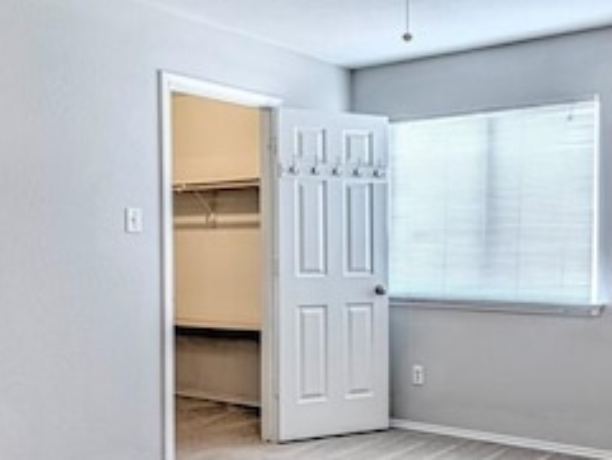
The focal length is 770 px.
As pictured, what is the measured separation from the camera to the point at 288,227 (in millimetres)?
4712

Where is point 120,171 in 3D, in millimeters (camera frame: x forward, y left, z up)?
(4047, 871, 274)

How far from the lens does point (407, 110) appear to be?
509 centimetres

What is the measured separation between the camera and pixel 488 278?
460 centimetres

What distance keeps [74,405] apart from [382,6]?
246 cm

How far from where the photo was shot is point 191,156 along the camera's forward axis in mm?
6237

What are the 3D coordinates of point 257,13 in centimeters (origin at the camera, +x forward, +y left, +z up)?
(425, 22, 113)

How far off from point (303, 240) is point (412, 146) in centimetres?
98

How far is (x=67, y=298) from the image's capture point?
3.81 m

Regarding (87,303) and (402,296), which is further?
(402,296)

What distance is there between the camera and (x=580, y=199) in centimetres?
418

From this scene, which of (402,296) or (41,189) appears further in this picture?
(402,296)

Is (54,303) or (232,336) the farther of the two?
(232,336)

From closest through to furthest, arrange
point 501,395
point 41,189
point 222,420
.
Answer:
point 41,189, point 501,395, point 222,420

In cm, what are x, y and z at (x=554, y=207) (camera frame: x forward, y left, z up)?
(429, -145, 13)

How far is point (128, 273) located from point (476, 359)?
2087 mm

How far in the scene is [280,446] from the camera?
181 inches

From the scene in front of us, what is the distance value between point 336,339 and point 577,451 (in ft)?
5.31

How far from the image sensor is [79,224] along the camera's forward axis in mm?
3872

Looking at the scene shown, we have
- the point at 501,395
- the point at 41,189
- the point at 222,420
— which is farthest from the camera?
the point at 222,420

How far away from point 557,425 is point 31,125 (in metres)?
3.12

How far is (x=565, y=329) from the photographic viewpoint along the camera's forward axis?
422 centimetres

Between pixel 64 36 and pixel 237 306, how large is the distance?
2702 millimetres
